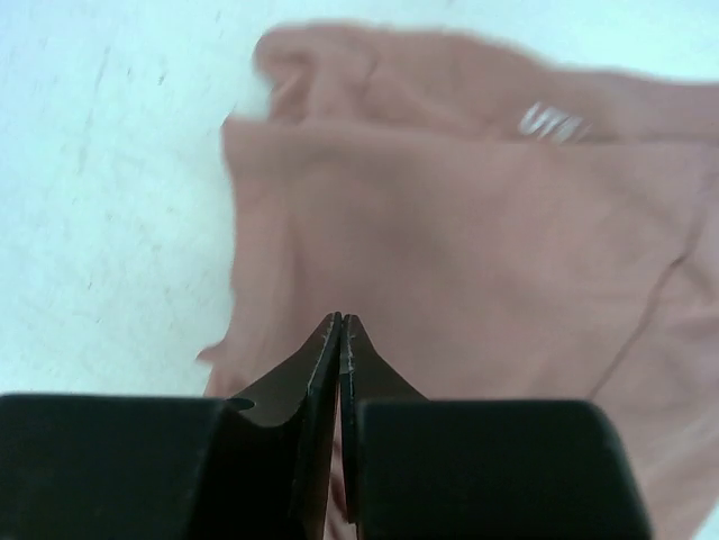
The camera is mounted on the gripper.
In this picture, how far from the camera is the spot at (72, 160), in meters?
~0.223 m
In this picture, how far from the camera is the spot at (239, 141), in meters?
~0.196 m
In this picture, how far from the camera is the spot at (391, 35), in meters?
~0.190 m
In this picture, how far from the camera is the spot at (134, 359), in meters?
~0.228 m
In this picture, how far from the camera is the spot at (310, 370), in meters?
~0.095 m
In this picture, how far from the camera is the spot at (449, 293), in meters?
~0.193 m
